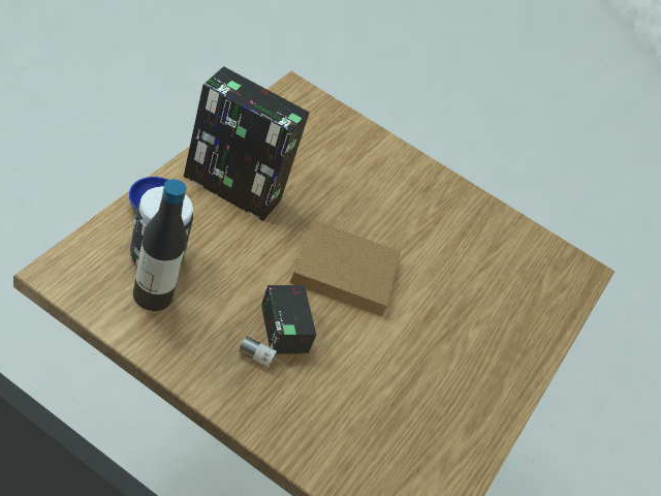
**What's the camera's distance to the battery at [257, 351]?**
From the viewpoint of this photo, the battery at [257, 351] is 135 cm away.

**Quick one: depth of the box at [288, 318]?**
The camera's distance to the box at [288, 318] comes out to 137 cm.

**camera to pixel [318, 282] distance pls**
As far as I can tell, pixel [318, 282] is 147 cm from the camera.

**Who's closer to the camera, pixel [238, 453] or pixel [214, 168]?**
For pixel [238, 453] versus pixel [214, 168], closer to the camera is pixel [238, 453].

